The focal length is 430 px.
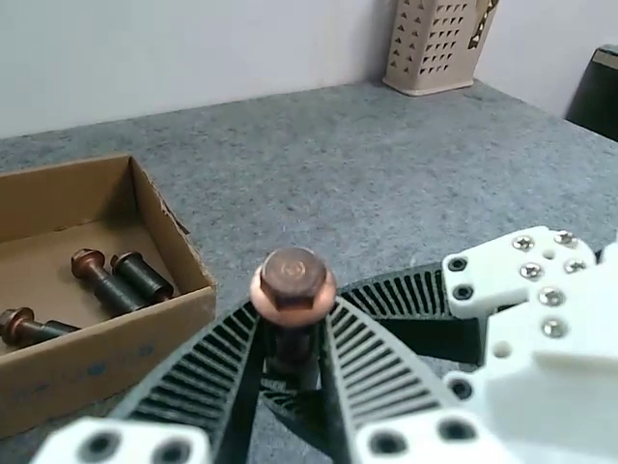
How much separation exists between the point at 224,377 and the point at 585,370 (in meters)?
0.09

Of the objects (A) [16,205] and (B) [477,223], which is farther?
(B) [477,223]

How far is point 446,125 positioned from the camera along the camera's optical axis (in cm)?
69.1

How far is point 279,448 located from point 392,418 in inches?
8.88

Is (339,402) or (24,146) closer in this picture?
(339,402)

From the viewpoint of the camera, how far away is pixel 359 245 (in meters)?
0.43

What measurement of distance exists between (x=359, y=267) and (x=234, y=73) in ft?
1.27

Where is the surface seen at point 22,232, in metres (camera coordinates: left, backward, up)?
(0.257, -0.392, 0.000)

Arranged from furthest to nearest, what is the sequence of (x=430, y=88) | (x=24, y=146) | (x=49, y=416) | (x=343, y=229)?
(x=430, y=88) > (x=24, y=146) > (x=343, y=229) > (x=49, y=416)

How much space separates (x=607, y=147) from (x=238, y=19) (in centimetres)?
60.2

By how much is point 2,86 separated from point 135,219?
248 millimetres

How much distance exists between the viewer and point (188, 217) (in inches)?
17.73

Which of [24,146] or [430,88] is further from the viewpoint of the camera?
[430,88]

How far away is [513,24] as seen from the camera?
868 mm

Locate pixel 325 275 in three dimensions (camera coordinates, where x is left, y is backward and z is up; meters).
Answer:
(-0.004, -0.112, -0.011)

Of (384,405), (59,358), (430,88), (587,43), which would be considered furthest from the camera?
(587,43)

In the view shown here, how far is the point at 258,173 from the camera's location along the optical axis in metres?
0.52

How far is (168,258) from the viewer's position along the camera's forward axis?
1.211 feet

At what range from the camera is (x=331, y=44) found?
709 millimetres

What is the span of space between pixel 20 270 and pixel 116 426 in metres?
0.36

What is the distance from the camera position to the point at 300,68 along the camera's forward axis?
702 millimetres

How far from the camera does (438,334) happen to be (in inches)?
6.10

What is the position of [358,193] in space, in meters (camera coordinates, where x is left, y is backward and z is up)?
(-0.058, -0.506, 0.045)
